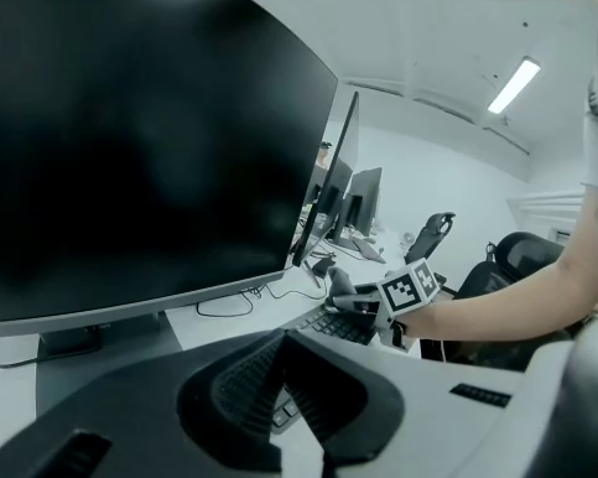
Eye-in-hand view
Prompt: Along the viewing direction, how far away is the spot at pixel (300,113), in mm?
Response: 198 millimetres

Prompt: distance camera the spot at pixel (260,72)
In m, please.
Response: 0.140 metres

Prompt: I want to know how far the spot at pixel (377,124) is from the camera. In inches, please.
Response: 127.1 inches

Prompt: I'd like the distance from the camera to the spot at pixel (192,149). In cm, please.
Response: 13.0 centimetres

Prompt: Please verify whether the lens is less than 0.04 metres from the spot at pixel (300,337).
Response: no

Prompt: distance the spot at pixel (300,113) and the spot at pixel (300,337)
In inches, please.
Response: 8.9 inches

